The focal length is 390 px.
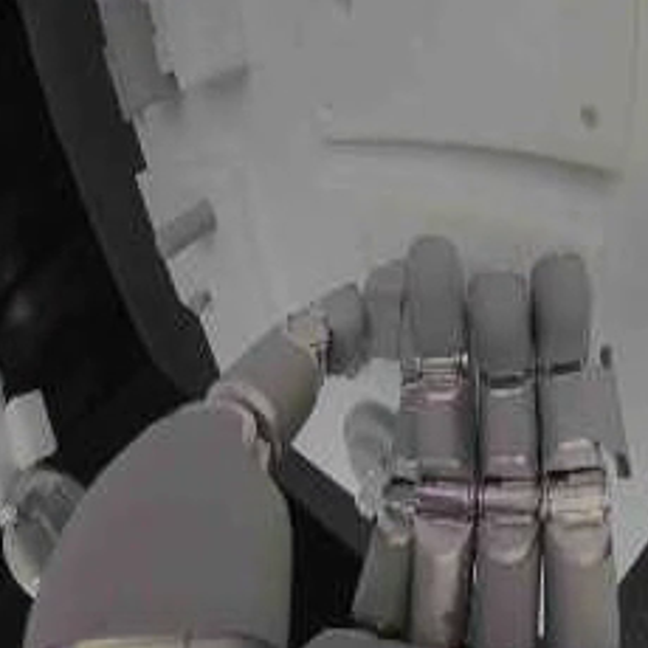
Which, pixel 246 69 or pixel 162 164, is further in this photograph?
pixel 162 164

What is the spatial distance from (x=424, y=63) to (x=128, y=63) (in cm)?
16.8

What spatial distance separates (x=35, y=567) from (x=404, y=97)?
0.344 meters

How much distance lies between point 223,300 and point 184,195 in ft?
0.216

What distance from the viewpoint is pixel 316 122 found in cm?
15.5

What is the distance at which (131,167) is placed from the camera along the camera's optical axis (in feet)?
1.139

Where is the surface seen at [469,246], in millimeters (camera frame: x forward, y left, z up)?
(126, -49, 22)

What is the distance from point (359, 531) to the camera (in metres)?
0.344

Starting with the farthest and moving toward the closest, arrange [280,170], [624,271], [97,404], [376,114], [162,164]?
[97,404], [162,164], [280,170], [376,114], [624,271]

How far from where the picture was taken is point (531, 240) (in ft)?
0.360

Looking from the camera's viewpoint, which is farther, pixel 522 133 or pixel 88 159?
pixel 88 159

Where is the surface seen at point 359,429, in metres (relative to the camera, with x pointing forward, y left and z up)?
(0.218, -0.020, -0.049)

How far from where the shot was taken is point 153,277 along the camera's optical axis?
17.89 inches

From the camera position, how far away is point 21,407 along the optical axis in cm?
24.4

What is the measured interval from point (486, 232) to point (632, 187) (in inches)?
1.89

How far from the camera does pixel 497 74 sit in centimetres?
9.5

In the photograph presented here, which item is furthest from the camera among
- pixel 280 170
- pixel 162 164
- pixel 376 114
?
pixel 162 164

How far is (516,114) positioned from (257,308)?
0.602 feet

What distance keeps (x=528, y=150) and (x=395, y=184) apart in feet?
0.180

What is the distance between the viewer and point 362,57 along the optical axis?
0.405 ft

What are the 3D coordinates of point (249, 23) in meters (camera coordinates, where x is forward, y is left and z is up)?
(0.157, 0.034, 0.109)

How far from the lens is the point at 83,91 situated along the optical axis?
1.176ft

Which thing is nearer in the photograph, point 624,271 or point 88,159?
point 624,271
